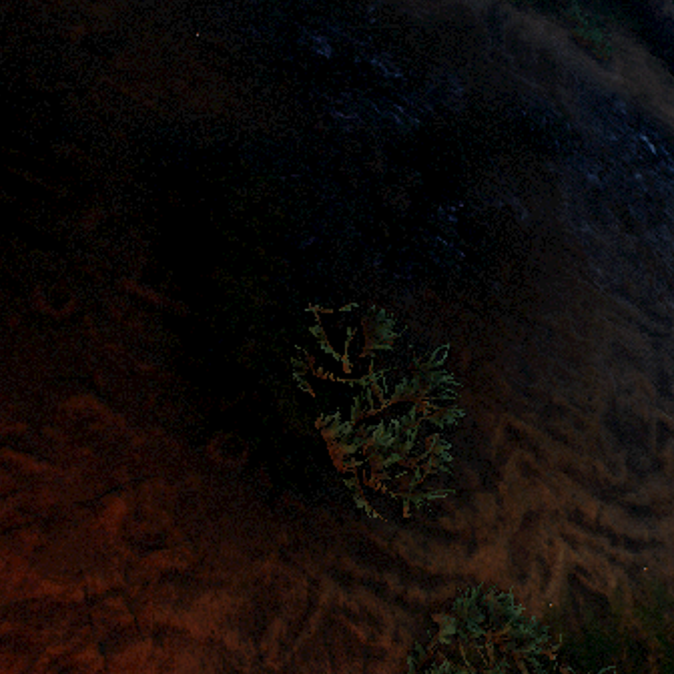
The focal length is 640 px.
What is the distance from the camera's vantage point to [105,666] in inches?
83.0

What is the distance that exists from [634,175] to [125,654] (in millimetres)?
6346

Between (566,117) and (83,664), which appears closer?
(83,664)

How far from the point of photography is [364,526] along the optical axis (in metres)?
2.91

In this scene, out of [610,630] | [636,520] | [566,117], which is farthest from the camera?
[566,117]

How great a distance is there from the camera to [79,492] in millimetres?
2318

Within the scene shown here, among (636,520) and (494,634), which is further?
(636,520)

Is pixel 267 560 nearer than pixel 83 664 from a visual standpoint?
No

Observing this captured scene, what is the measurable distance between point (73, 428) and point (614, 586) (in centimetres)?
277

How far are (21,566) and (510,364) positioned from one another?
293cm

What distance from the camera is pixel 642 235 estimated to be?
598cm

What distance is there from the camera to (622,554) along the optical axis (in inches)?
143

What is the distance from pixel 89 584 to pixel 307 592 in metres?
0.87

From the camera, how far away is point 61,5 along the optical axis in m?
3.57

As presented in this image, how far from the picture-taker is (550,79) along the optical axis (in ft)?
22.5

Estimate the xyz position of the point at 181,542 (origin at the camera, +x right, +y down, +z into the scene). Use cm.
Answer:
(-60, 78, 243)

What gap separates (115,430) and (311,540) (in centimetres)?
94

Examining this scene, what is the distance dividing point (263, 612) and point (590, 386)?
108 inches

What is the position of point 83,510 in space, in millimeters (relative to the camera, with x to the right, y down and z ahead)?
(-943, 633, 2301)

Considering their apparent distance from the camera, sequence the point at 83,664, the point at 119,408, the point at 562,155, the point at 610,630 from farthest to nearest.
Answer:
the point at 562,155
the point at 610,630
the point at 119,408
the point at 83,664

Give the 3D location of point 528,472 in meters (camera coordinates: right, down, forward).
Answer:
(1.00, 0.71, 3.65)

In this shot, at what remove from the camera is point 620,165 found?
658cm

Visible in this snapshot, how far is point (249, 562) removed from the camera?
255 centimetres
